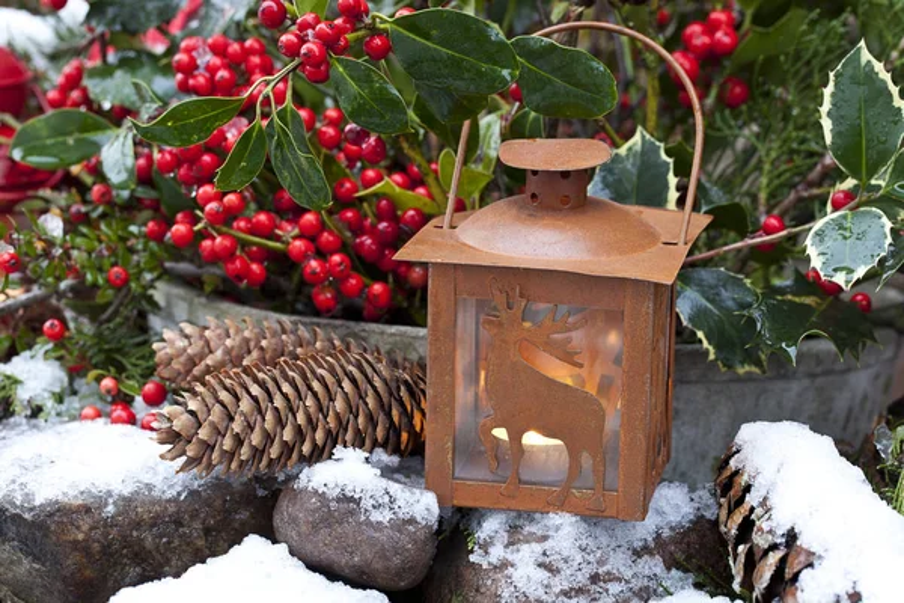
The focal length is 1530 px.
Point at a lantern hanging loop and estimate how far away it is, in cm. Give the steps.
Pixel: (675, 70)
Opposite edges: (458, 145), (699, 106)
Size in pixels = sqrt((699 - 458)**2 + (145 - 106)**2) = 244 px
True size ~ 10.4 cm
Depth = focal length * true size / size in pixels = 1530 * 10.4 / 244 = 65.2 cm
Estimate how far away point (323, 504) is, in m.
0.660
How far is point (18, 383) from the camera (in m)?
0.801
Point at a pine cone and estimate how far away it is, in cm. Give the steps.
Pixel: (296, 413)
Opposite edges: (157, 434), (422, 395)
Size in pixels = sqrt((422 - 157)**2 + (434 - 395)**2) = 268 px
True size ~ 12.0 cm
Depth = focal length * true size / size in pixels = 1530 * 12.0 / 268 = 68.5 cm
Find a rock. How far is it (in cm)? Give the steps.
Pixel: (359, 522)
Opposite edges: (280, 495), (434, 549)
Size in pixels = sqrt((434 - 280)**2 + (549 - 495)**2) = 163 px
True size ~ 7.0 cm
Depth = focal length * true size / size in pixels = 1530 * 7.0 / 163 = 65.7 cm
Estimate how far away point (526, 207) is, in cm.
65.5
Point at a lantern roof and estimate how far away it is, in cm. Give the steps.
Pixel: (561, 222)
Opposite edges: (416, 234), (702, 228)
Size in pixels = sqrt((702 - 416)**2 + (234 - 228)**2) = 286 px
True size ~ 12.0 cm
Depth = focal length * true size / size in pixels = 1530 * 12.0 / 286 = 64.2 cm
